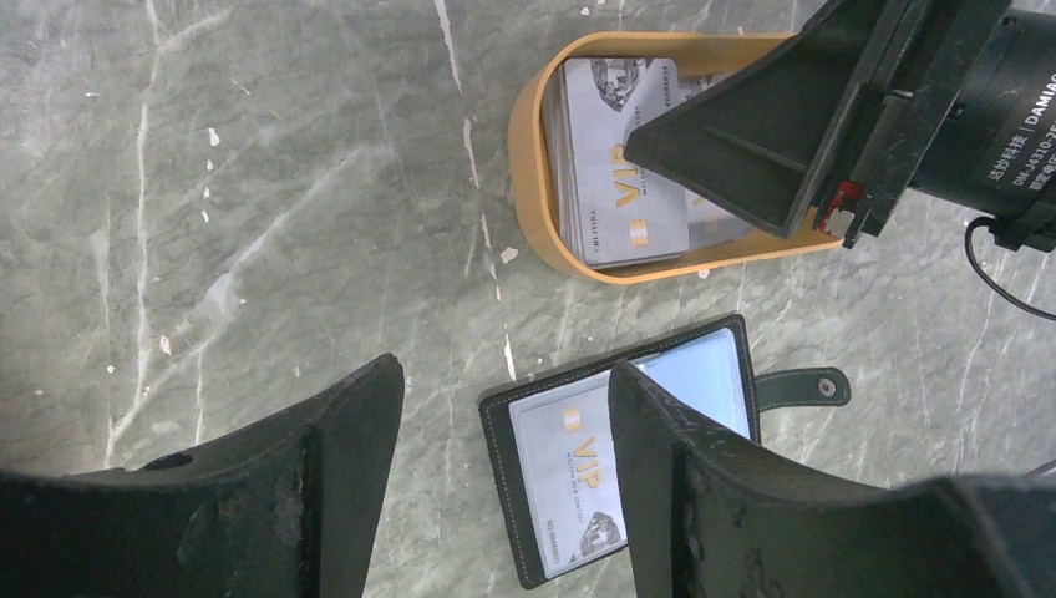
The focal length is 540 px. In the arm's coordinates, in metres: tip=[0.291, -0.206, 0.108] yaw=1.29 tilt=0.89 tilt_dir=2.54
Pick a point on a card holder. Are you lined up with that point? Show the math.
Card holder: at (797, 379)
Where the gripper would land if lowered vertically: (430, 328)
Error right in the image: about 0.205 m
Error up in the image: about -0.032 m
Image right, in the arm's axes = (cos(yaw), sin(yaw)) = (cos(1.29), sin(1.29)) = (0.277, 0.961)
Image up, in the arm's axes = (-sin(yaw), cos(yaw)) = (-0.961, 0.277)
Move = error right * image right + error up * image up = 0.205 * (0.277, 0.961) + (-0.032) * (-0.961, 0.277) = (0.088, 0.188) m
New position = tip + move = (0.291, -0.206) + (0.088, 0.188) = (0.379, -0.018) m
Distance to move = sqrt(0.088^2 + 0.188^2) = 0.208 m
Lined up (within 0.02 m)? 0.208 >= 0.02, so no
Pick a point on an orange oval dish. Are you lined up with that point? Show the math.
Orange oval dish: at (705, 55)
Where the gripper would land if lowered vertically: (430, 328)
Error right in the image: about 0.117 m
Error up in the image: about 0.125 m
Image right, in the arm's axes = (cos(yaw), sin(yaw)) = (cos(1.29), sin(1.29)) = (0.277, 0.961)
Image up, in the arm's axes = (-sin(yaw), cos(yaw)) = (-0.961, 0.277)
Move = error right * image right + error up * image up = 0.117 * (0.277, 0.961) + 0.125 * (-0.961, 0.277) = (-0.088, 0.147) m
New position = tip + move = (0.291, -0.206) + (-0.088, 0.147) = (0.203, -0.059) m
Distance to move = sqrt((-0.088)^2 + 0.147^2) = 0.171 m
Lined up (within 0.02 m)? 0.171 >= 0.02, so no
